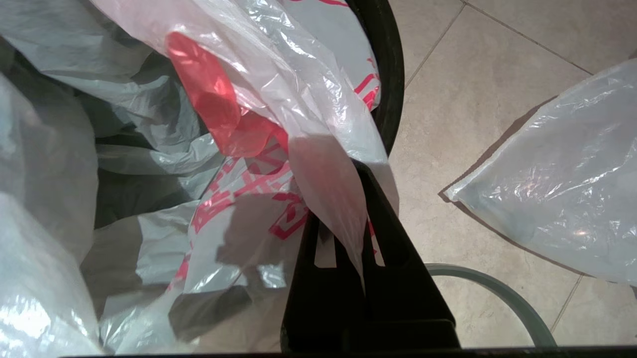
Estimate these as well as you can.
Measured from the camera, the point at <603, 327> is 368 millimeters away.
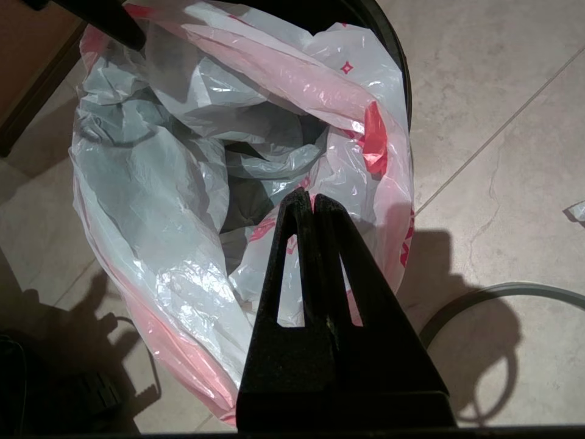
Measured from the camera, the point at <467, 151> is 482 millimeters away.
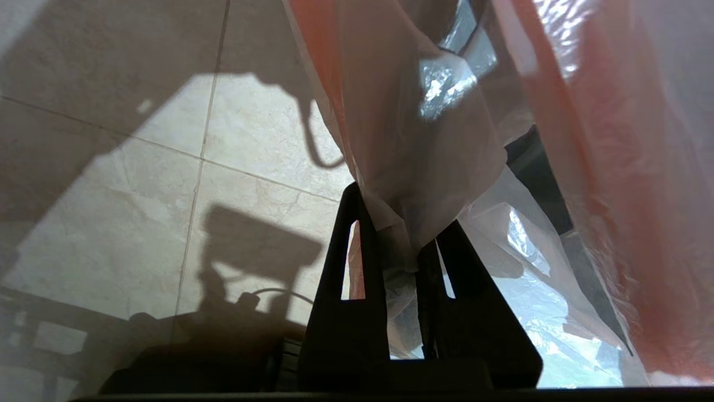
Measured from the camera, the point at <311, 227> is 457 millimeters away.
